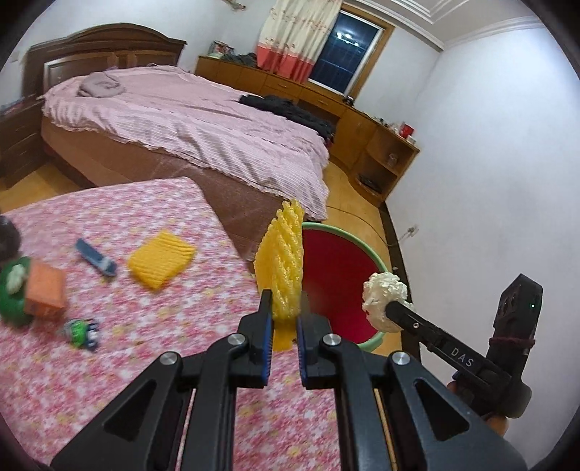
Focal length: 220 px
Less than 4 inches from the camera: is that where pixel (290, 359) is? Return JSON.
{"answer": false}
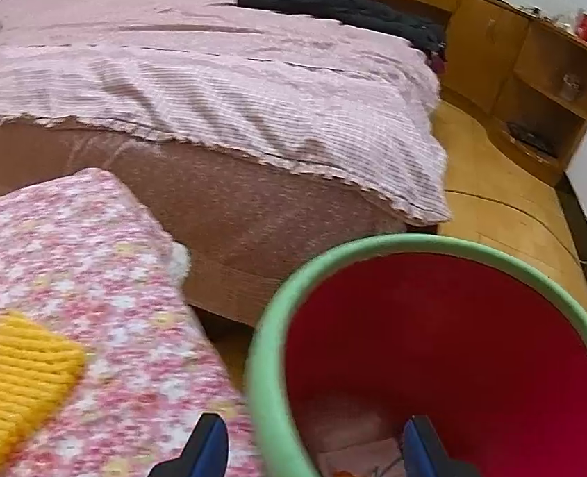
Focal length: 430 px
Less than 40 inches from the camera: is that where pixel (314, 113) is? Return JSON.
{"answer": true}
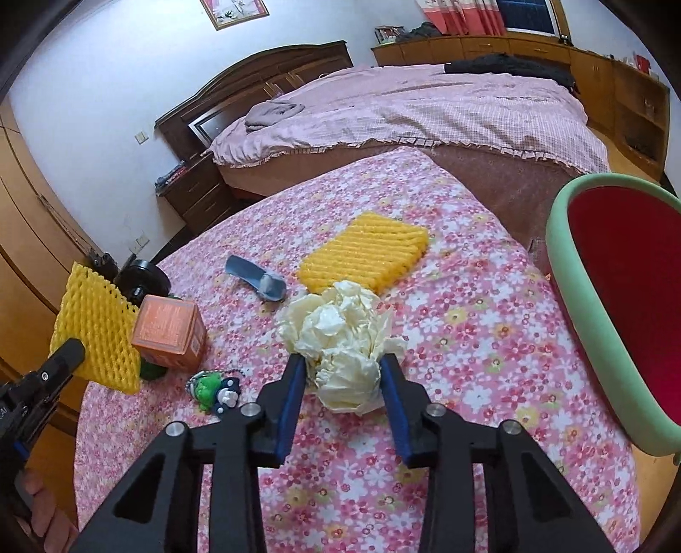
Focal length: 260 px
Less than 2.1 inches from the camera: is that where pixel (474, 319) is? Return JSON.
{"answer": false}
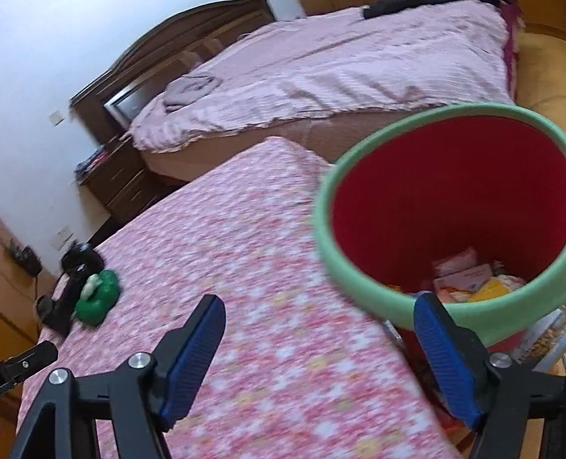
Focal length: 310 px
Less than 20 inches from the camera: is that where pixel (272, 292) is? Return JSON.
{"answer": true}
